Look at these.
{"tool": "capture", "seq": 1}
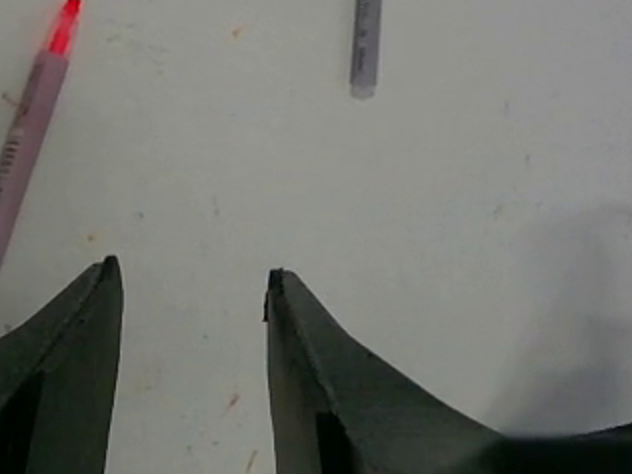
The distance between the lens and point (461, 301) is 43.9 centimeters.
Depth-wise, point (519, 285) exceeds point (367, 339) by 10.4 centimeters.
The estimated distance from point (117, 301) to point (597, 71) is 50.6 centimeters.
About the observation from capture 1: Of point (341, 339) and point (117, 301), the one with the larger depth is point (117, 301).
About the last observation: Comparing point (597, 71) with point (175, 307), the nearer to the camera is point (175, 307).
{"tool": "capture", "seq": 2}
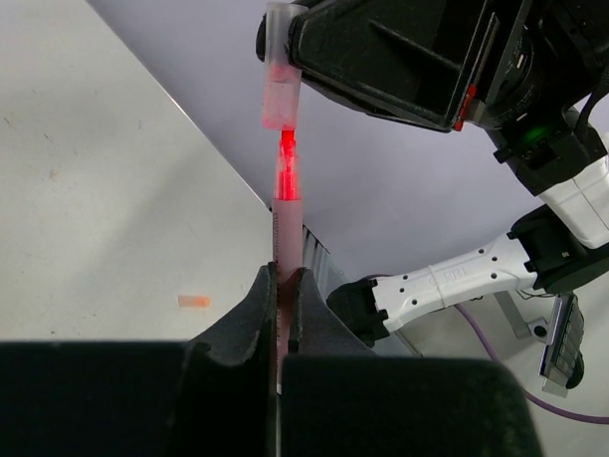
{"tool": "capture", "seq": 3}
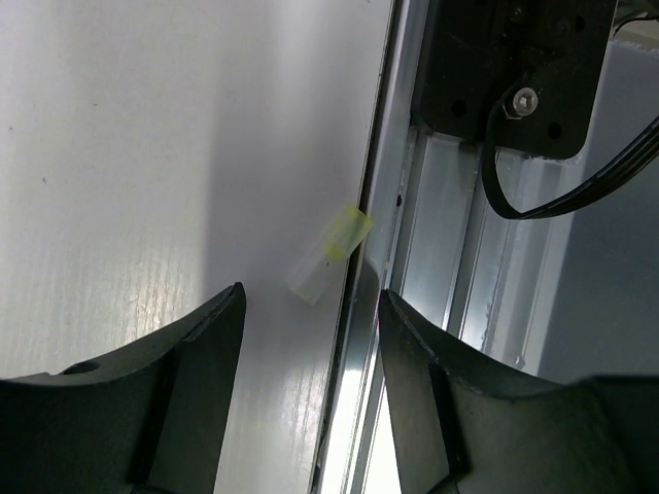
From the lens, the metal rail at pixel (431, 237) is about 16.2 centimeters away.
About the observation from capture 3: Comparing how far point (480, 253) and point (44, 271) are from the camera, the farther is point (480, 253).
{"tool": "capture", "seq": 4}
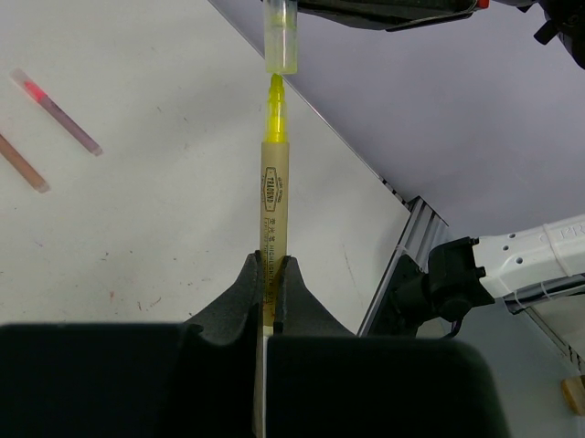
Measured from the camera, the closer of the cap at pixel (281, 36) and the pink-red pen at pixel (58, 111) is the cap.
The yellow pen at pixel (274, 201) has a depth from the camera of 13.2 centimeters.
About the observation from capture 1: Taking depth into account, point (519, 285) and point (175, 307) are 25.5 centimeters apart.
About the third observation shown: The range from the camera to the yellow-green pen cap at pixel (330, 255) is 15.7 centimeters.
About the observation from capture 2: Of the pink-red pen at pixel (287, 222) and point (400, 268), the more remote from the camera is point (400, 268).
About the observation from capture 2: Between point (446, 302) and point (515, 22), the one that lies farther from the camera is point (446, 302).
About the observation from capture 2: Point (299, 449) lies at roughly 2.9 centimeters from the camera.
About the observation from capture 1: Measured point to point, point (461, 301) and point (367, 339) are 8.0 centimeters apart.
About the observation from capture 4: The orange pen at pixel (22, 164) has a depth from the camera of 33.9 centimeters.
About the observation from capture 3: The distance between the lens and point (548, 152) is 15.4 centimeters.
